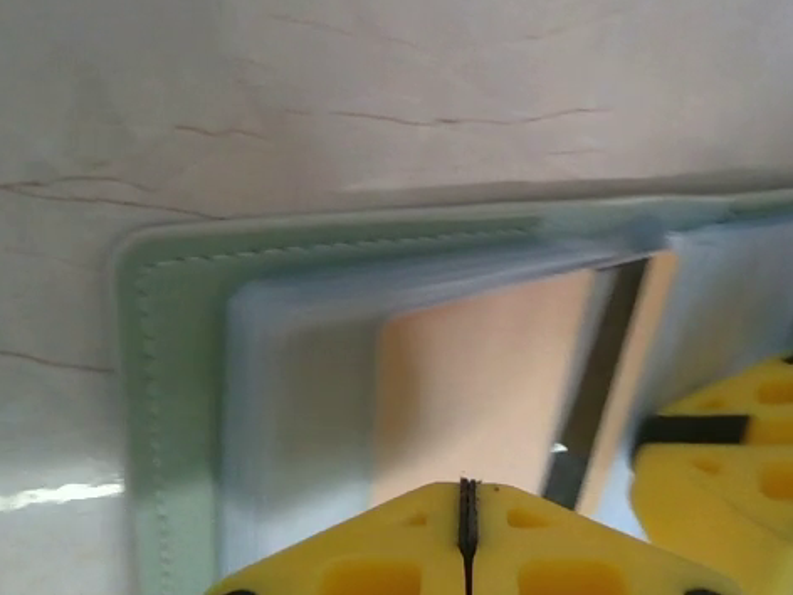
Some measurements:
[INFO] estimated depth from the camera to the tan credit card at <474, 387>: 10.5 cm
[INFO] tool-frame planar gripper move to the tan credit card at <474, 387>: right 0.1 cm, up 1.0 cm
